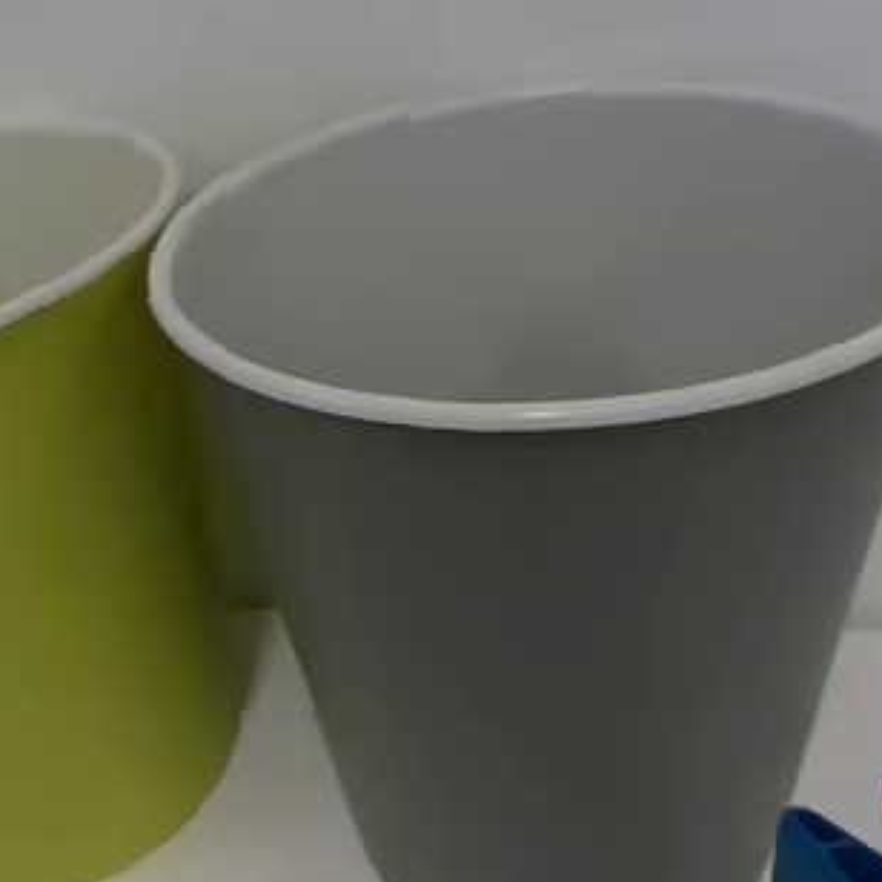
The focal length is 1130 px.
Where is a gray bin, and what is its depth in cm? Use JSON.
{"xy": [565, 511], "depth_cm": 23.6}
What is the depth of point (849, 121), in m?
0.32
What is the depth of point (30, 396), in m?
0.30
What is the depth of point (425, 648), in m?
0.28
